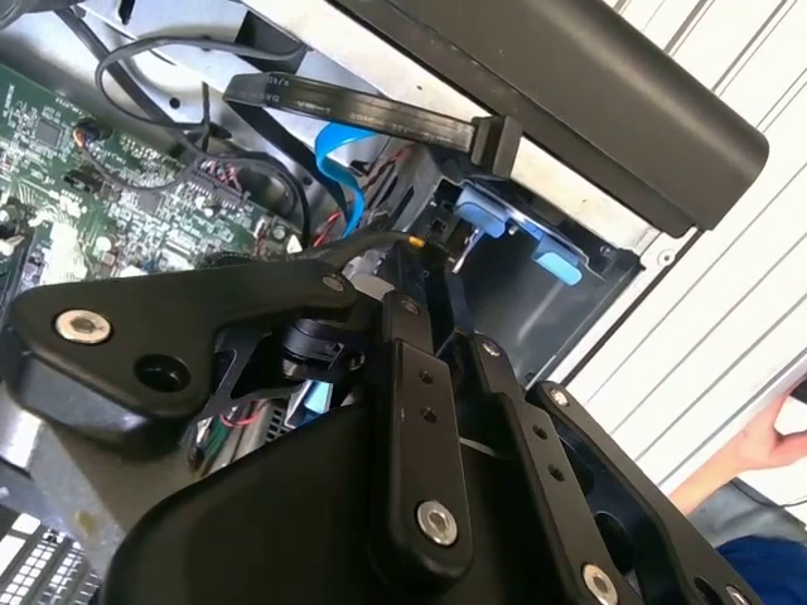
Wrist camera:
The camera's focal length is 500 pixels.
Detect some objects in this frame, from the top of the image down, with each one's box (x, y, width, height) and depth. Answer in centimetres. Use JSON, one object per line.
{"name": "black cable", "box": [55, 9, 115, 111], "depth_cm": 26.5}
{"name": "green circuit board", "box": [0, 66, 299, 239], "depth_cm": 28.7}
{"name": "black ribbon cable", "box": [224, 72, 251, 81], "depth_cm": 10.5}
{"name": "black cable", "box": [228, 103, 121, 118], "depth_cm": 16.3}
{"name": "blue cable", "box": [315, 124, 61, 113], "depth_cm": 14.3}
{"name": "black cable", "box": [78, 141, 119, 52], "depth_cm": 27.7}
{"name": "black cable", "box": [251, 155, 60, 93], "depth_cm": 27.7}
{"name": "blue plastic latch", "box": [455, 187, 52, 51], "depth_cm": 14.8}
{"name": "blue plastic latch", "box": [532, 233, 51, 53], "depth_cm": 15.7}

